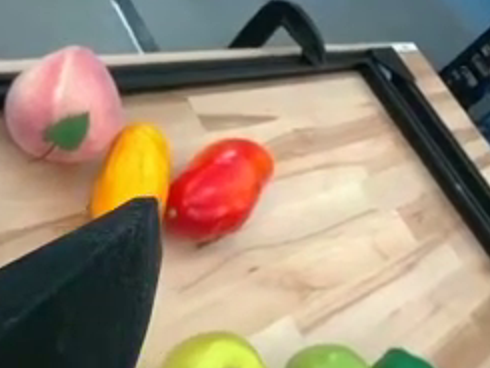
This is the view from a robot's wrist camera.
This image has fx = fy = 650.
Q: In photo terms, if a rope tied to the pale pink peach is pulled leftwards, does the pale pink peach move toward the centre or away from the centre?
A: away from the centre
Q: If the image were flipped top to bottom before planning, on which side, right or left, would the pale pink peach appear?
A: left
